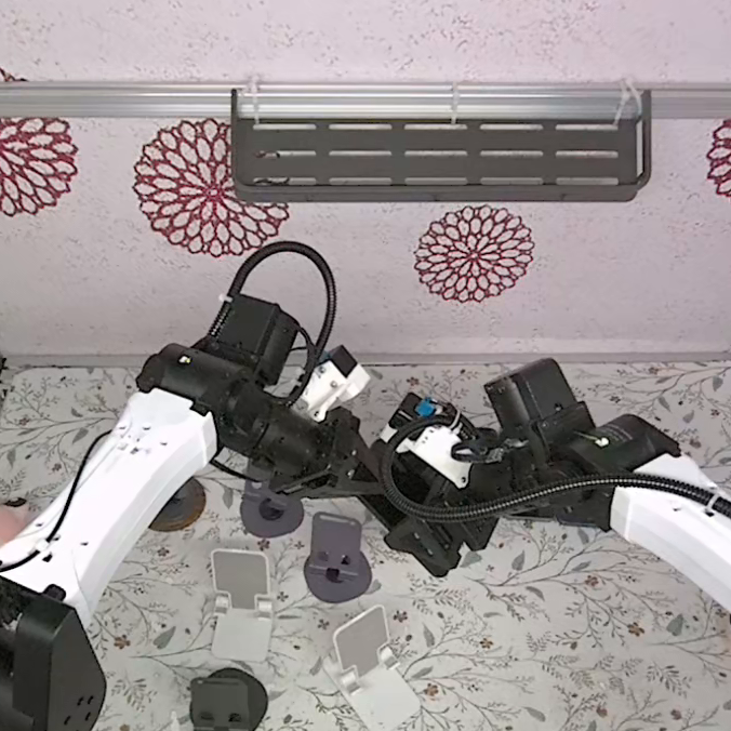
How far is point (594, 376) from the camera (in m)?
1.229
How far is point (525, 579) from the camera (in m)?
1.004
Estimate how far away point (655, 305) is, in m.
1.223
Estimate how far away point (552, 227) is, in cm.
111.6
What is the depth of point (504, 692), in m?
0.911
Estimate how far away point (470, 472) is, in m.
0.739
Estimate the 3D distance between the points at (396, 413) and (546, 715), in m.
0.410
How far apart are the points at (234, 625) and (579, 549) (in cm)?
44.5
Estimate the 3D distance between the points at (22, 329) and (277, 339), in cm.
70.0
